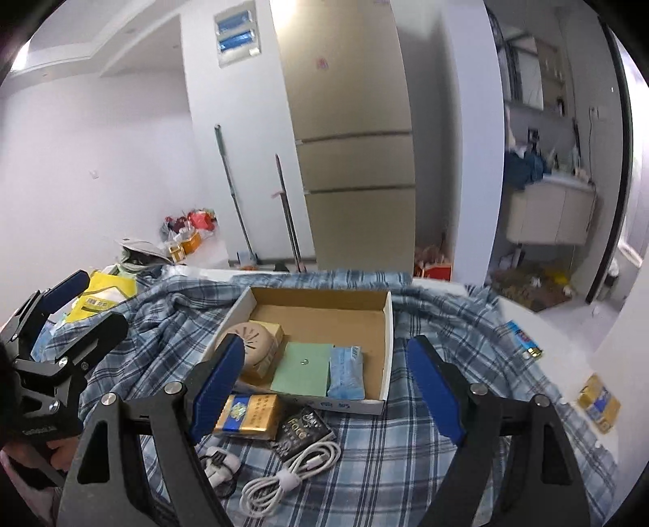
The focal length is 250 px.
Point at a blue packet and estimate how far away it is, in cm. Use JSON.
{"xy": [345, 361], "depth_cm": 28.2}
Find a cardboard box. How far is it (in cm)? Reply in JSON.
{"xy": [336, 317], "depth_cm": 38.8}
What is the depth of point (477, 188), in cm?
100.7
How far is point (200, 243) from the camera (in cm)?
267.8
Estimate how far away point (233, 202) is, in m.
1.752
